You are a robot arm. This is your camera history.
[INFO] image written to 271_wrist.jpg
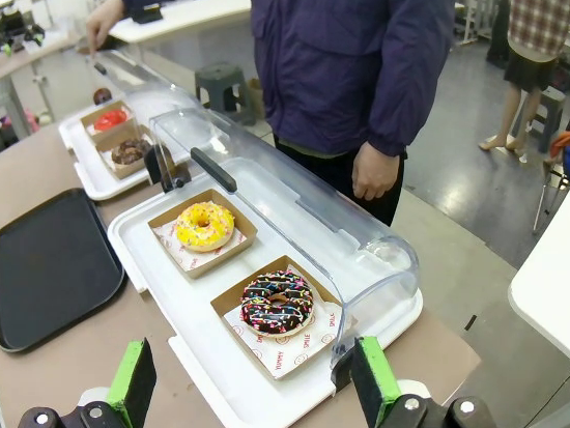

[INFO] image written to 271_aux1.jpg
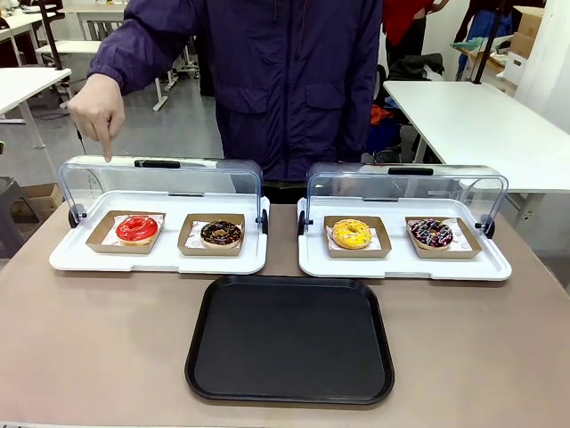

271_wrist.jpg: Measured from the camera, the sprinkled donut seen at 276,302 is 1.5 ft away.
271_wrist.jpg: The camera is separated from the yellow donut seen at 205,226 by 2.0 ft.
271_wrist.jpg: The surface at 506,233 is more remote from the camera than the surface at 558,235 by 3.6 ft.
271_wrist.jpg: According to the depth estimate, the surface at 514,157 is 6.9 ft from the camera.
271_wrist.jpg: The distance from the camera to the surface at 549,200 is 5.9 ft.
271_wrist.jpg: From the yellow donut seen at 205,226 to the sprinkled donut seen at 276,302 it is 0.7 ft.
